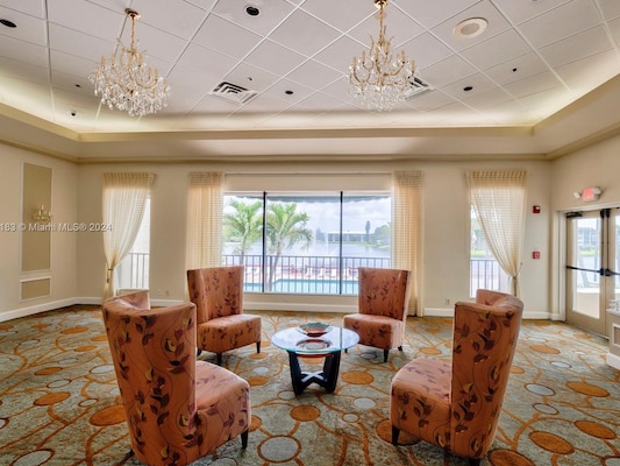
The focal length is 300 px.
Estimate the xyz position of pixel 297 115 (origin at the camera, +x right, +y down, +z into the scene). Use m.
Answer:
(-0.16, -1.71, 4.45)

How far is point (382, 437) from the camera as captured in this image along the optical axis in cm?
217

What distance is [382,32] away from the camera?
2.37m

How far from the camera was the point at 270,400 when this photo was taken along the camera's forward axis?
2.74 meters

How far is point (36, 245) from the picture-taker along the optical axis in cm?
577

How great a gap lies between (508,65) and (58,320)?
7.18 metres

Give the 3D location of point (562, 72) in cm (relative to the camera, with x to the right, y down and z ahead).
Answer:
(269, -171, 299)

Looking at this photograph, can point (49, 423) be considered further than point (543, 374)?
No

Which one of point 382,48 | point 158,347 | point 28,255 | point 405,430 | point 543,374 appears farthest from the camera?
point 28,255

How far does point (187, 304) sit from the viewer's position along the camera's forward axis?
178cm

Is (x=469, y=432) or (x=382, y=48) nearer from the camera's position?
(x=469, y=432)

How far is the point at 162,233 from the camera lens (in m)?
6.20

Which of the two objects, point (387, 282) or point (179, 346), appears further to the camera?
point (387, 282)

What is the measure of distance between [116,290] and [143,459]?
5323 mm

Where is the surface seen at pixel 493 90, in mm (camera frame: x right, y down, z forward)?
(2202, -1702, 3424)

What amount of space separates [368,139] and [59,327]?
17.9 feet

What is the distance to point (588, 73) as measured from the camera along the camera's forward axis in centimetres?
298

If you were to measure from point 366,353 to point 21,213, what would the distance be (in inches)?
239

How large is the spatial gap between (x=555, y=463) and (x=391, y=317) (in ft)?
6.86

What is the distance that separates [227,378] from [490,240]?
4.78 m

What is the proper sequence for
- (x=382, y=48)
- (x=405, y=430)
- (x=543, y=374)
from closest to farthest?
(x=405, y=430)
(x=382, y=48)
(x=543, y=374)

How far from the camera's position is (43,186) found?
5850mm

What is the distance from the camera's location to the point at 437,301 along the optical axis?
210 inches
